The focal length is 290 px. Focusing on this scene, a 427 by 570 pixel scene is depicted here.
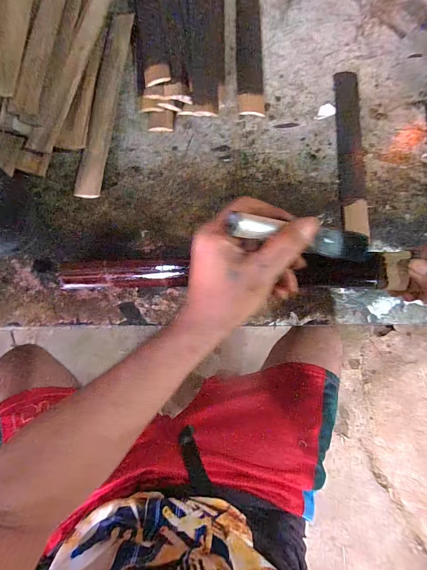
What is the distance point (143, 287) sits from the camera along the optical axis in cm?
42.8

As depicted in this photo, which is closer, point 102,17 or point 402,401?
point 102,17

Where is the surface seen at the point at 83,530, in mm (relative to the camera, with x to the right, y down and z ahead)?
(-146, 277, 325)

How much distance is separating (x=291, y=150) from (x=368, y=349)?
73.0 centimetres

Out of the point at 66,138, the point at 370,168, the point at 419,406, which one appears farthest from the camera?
the point at 419,406

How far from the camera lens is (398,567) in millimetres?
858

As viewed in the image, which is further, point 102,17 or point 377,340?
point 377,340

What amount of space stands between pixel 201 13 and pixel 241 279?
56.2 cm

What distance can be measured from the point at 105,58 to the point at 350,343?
97.3 centimetres

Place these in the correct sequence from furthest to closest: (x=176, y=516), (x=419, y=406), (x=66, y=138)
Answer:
(x=419, y=406) → (x=66, y=138) → (x=176, y=516)

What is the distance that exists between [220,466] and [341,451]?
0.664 metres

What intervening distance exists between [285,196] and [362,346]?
69.5 cm

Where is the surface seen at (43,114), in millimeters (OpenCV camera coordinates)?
(-254, -253, 430)

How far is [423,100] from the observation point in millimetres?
511

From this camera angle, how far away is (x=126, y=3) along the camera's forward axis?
1.580 ft

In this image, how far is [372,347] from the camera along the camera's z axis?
93.5 cm

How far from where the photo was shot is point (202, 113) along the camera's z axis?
0.445 meters

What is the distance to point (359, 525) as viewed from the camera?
87.6cm

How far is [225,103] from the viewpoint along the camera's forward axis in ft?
1.616

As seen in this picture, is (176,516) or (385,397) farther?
(385,397)

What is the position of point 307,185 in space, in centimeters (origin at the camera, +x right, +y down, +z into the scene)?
(15.6, -16.5, 47.8)

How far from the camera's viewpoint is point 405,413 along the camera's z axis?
0.887 metres

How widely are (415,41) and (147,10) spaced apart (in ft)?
1.596
